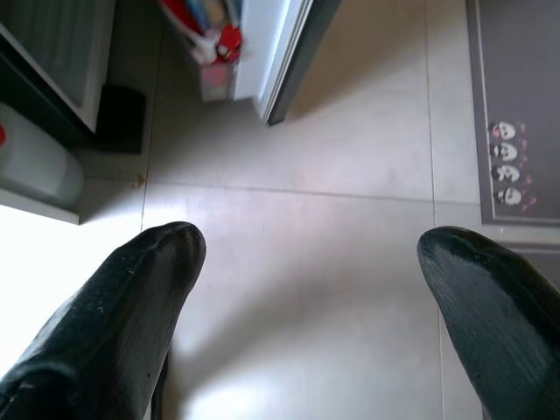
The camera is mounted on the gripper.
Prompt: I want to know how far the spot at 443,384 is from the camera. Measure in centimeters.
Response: 70.7 centimeters

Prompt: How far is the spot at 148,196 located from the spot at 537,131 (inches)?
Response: 34.9 inches

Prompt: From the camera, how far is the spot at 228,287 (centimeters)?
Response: 65.5 centimeters

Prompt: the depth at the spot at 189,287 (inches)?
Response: 4.0 inches

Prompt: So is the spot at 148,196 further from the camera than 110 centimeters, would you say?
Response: no

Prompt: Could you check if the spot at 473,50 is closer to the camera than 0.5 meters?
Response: no

